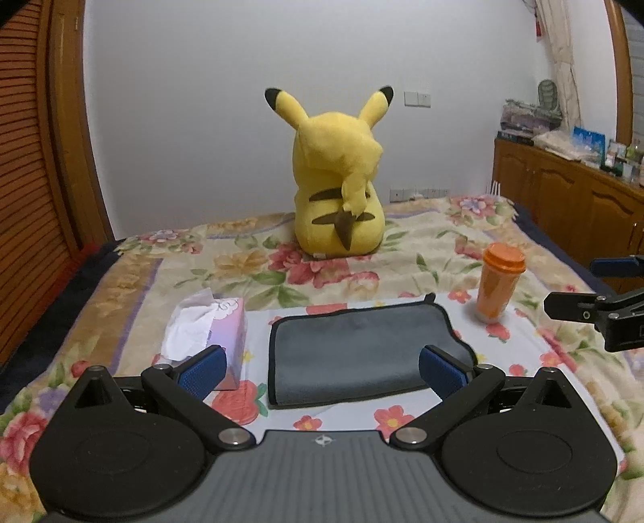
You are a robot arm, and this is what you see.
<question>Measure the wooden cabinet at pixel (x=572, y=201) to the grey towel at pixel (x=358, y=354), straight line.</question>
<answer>Straight line: 1468 millimetres.</answer>
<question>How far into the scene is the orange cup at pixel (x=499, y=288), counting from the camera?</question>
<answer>Close to 451 millimetres.</answer>
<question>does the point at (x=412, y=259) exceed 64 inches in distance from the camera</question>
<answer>No</answer>
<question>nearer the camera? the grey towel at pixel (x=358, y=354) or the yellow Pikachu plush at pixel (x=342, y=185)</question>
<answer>The closer one is the grey towel.</answer>
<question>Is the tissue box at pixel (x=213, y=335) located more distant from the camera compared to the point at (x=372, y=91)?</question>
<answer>No</answer>
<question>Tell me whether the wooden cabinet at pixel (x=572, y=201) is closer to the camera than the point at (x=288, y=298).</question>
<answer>No</answer>
